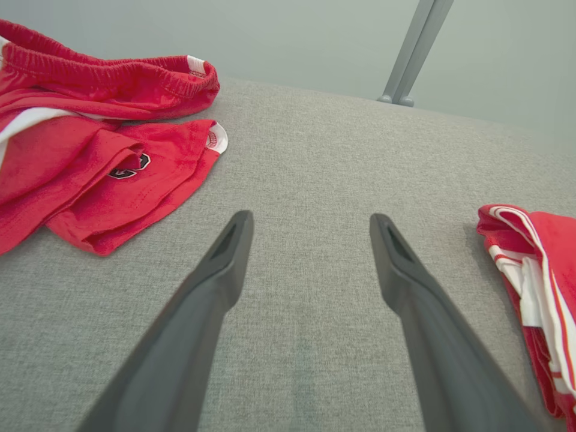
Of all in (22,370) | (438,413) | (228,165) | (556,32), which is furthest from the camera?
(556,32)

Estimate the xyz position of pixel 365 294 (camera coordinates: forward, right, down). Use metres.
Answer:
(0.197, 0.052, 0.054)

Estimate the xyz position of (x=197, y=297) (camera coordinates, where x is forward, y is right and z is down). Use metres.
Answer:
(0.075, -0.023, 0.021)

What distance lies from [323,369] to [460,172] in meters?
0.248

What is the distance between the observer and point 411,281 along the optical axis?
0.079 m

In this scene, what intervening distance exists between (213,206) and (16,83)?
0.539ft

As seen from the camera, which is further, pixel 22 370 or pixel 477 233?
pixel 477 233

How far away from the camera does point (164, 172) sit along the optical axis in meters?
0.229

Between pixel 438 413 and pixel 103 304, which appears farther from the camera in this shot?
pixel 103 304

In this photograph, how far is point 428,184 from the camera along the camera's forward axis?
277 millimetres

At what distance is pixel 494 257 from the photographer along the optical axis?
8.56 inches

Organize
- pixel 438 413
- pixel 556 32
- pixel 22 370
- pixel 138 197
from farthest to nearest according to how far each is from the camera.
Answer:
pixel 556 32 → pixel 138 197 → pixel 22 370 → pixel 438 413

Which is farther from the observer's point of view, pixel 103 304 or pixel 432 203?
pixel 432 203

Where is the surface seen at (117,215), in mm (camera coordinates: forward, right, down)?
(196, -113, -1)

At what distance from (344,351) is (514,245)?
0.518 feet

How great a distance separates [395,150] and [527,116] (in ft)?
2.246

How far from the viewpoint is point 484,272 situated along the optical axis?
0.223m

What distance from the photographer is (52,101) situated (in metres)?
0.196

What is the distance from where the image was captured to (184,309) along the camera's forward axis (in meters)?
0.071

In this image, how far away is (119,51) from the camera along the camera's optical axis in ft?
1.875

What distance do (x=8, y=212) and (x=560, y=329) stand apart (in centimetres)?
34.9

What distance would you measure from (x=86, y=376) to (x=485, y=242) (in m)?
0.279

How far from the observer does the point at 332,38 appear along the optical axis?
57.6cm
